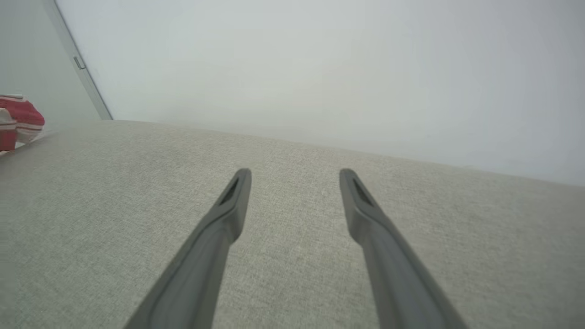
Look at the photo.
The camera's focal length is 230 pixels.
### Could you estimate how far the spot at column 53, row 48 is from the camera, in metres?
roughly 0.596 m

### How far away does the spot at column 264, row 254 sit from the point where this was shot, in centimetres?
roughly 18.2 cm

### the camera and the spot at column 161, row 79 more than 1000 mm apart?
no

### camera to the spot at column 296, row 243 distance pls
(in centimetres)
roughly 18.9 cm

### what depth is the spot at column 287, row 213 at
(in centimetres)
roughly 21.9 cm

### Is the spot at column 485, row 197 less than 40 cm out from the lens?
yes

